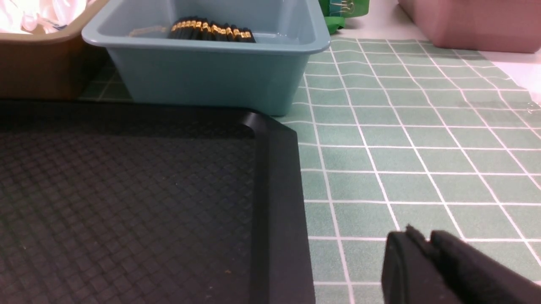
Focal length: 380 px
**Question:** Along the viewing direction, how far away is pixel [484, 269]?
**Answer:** 8.7 centimeters.

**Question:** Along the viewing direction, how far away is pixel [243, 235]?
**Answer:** 28.1 centimeters.

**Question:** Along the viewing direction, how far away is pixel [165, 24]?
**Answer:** 55.5 centimeters.

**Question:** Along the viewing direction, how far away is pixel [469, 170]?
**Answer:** 36.4 centimeters.

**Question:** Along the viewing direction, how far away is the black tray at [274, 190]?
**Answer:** 27.8 centimeters.

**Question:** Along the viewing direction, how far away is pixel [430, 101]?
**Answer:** 46.6 centimeters.

